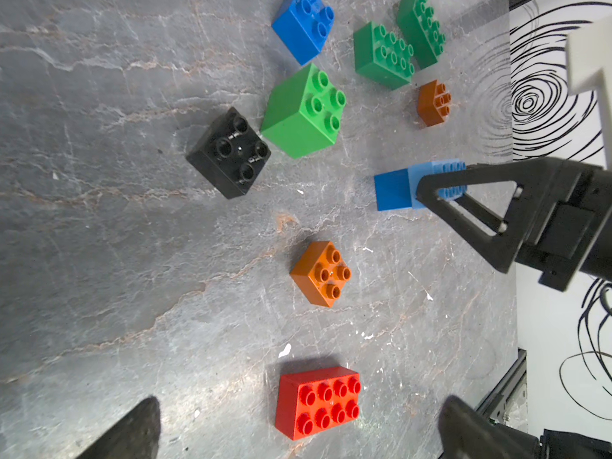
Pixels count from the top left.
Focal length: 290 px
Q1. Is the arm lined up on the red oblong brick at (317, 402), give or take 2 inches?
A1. No.

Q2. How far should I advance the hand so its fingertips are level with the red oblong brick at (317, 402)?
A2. 2.6 inches from the fingertips.

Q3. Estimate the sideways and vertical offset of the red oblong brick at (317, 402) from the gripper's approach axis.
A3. It's 0.5 inches to the right and 3.4 inches down.

